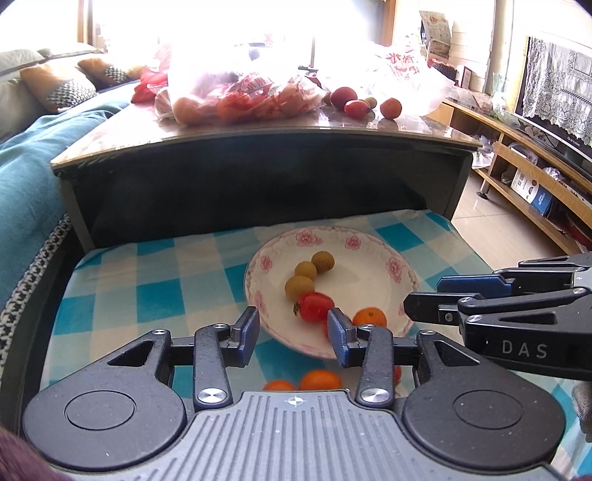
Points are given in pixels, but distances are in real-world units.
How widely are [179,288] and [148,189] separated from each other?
0.13 m

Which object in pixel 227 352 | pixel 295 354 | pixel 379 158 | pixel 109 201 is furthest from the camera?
pixel 379 158

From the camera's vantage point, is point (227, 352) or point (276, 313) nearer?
point (227, 352)

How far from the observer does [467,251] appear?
35.8 centimetres

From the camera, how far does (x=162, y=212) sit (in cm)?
32.6

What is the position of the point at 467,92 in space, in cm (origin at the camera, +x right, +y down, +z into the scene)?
(92.9, -85.5, 110.3)

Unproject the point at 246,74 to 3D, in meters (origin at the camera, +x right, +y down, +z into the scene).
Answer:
(-0.058, -0.210, 0.279)

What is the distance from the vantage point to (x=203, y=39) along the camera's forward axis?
24.9 cm

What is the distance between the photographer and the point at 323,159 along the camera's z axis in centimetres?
33.9

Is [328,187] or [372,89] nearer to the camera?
[328,187]

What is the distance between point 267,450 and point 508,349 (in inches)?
3.69

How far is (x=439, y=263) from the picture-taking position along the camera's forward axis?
343 mm

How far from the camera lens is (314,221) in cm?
39.8

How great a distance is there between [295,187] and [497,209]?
4.030 ft

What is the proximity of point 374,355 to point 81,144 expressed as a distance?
16.08 inches

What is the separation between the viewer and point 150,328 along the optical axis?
0.25 metres

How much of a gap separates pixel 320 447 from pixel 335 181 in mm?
353

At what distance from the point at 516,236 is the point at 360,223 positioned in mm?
1014

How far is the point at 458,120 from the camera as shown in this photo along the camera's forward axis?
4.140ft

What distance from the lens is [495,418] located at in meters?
0.04

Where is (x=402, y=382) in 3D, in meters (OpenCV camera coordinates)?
(0.099, 0.122, 0.222)

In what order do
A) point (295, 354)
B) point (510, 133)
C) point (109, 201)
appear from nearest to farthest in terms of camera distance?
point (295, 354) < point (109, 201) < point (510, 133)

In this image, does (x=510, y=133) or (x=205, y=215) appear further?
(x=510, y=133)
